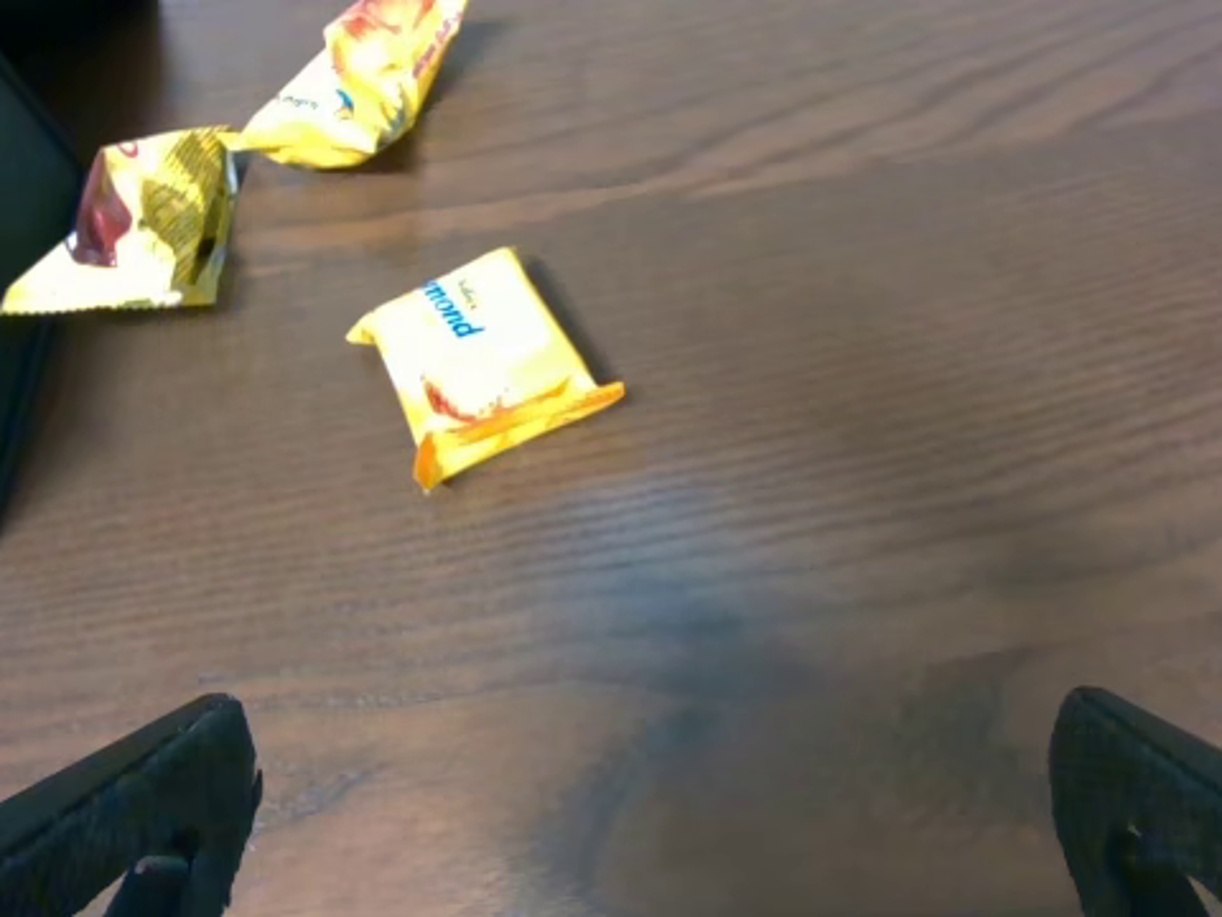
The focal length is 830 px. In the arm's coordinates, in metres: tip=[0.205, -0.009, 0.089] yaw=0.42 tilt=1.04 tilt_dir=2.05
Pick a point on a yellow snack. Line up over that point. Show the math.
Yellow snack: pixel (141, 255)
Going straight down, the gripper lands at: (687, 884)
Gap right in the picture: about -0.167 m
Gap up in the picture: about 0.174 m
Picture right, in the arm's axes = (cos(yaw), sin(yaw)) = (cos(0.42), sin(0.42)) = (0.913, 0.408)
Picture up, in the arm's axes = (-sin(yaw), cos(yaw)) = (-0.408, 0.913)
Move = gap right * picture right + gap up * picture up = -0.167 * (0.913, 0.408) + 0.174 * (-0.408, 0.913) = (-0.223, 0.091) m
Goal = tip + move = (0.205, -0.009) + (-0.223, 0.091) = (-0.018, 0.082) m
Length of the move = sqrt((-0.223)^2 + 0.091^2) = 0.241 m
Lined up before moving (within 0.02 m)? 0.241 >= 0.02, so no
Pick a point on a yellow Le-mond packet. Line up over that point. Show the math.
Yellow Le-mond packet: pixel (490, 378)
Going straight down, the gripper lands at: (687, 884)
Gap right in the picture: about -0.050 m
Gap up in the picture: about 0.122 m
Picture right, in the arm's axes = (cos(yaw), sin(yaw)) = (cos(0.42), sin(0.42)) = (0.913, 0.408)
Picture up, in the arm's axes = (-sin(yaw), cos(yaw)) = (-0.408, 0.913)
Move = gap right * picture right + gap up * picture up = -0.050 * (0.913, 0.408) + 0.122 * (-0.408, 0.913) = (-0.095, 0.091) m
Goal = tip + move = (0.205, -0.009) + (-0.095, 0.091) = (0.110, 0.082) m
Length of the move = sqrt((-0.095)^2 + 0.091^2) = 0.132 m
Lined up before moving (within 0.02 m)? 0.132 >= 0.02, so no
